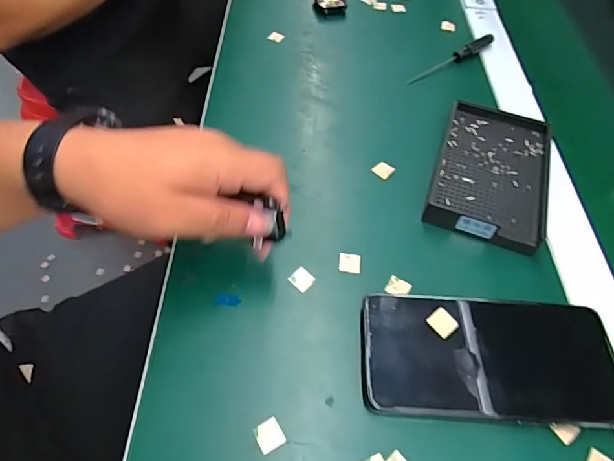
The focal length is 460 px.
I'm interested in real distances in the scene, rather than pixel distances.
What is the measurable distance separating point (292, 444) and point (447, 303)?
0.457ft

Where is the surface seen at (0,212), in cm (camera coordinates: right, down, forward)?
(-20.6, -1.3, 30.1)

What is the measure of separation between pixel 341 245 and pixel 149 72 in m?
0.625

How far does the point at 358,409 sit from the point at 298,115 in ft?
0.896

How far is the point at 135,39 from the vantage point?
0.780 metres

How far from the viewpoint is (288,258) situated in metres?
0.352

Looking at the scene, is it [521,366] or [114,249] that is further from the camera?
[114,249]

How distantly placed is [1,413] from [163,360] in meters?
0.192

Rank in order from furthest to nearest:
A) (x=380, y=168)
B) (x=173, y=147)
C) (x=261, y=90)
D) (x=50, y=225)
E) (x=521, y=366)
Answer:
(x=50, y=225), (x=261, y=90), (x=380, y=168), (x=521, y=366), (x=173, y=147)

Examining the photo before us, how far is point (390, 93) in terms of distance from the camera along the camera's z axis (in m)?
0.472

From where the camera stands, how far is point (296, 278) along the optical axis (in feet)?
1.137

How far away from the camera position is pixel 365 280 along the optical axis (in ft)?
1.156

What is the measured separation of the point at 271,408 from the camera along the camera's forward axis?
11.71 inches

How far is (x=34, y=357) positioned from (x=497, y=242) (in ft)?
1.379

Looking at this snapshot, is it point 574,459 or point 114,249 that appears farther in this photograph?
point 114,249

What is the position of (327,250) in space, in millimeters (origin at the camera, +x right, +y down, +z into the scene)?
(15, 15, 362)

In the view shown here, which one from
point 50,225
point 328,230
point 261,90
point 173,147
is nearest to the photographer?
point 173,147

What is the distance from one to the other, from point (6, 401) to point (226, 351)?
8.86 inches

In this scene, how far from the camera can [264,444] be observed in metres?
0.286

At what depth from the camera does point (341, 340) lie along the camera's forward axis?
12.80 inches

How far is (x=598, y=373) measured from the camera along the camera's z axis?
308mm

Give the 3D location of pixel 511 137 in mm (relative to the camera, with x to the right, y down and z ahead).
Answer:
(188, -87, 425)
